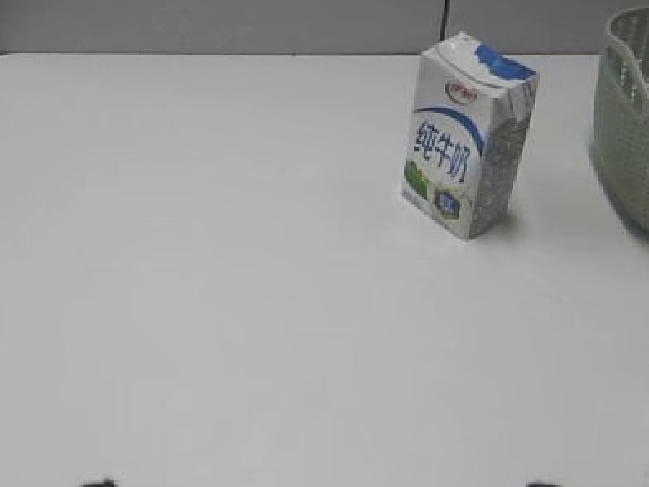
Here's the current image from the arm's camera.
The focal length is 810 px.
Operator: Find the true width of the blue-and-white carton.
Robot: 2.8 inches
